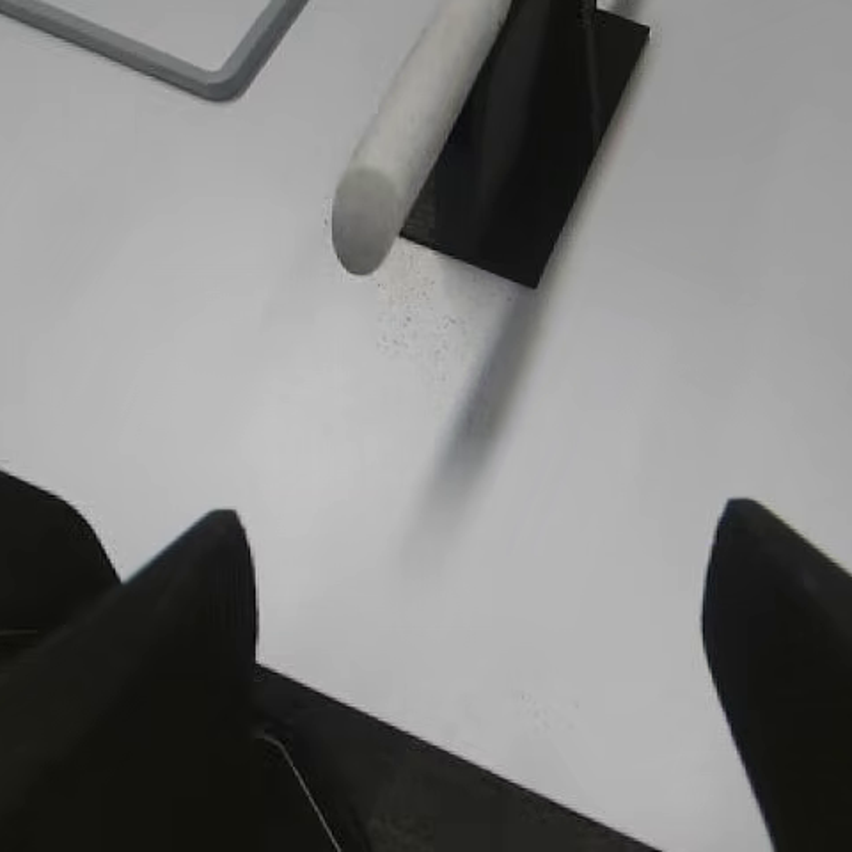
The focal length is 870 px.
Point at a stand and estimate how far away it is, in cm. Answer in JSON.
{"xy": [528, 160], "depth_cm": 39.1}
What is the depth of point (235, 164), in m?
0.395
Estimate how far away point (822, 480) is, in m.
0.359
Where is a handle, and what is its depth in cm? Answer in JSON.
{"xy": [412, 125], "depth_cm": 23.0}
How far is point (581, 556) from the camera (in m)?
0.342
